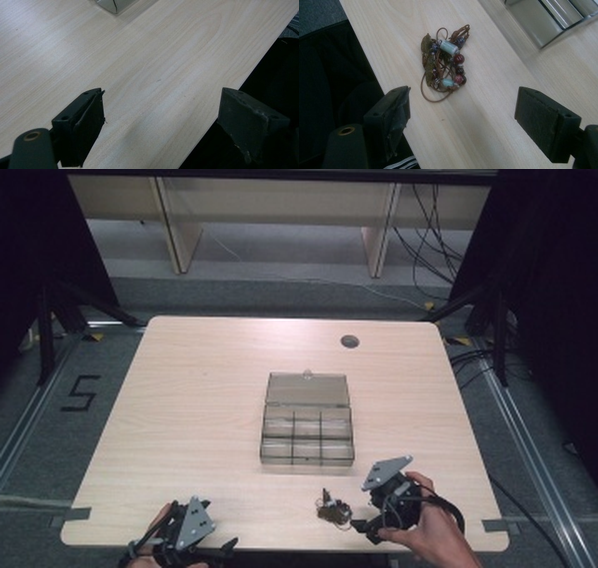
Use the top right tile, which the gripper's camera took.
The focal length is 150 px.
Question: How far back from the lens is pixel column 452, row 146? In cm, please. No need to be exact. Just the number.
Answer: 14

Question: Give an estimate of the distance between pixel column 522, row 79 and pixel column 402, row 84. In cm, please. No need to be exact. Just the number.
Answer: 12

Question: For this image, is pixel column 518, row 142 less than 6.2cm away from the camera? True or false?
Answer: false

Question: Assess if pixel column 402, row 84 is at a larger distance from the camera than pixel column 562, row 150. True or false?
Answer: true

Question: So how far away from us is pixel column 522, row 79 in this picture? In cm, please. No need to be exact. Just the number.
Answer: 15

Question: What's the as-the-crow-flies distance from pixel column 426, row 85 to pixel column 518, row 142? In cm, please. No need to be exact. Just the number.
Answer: 10

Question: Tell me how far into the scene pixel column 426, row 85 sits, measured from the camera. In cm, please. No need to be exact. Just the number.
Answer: 15

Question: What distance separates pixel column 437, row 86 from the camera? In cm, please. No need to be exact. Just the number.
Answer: 15

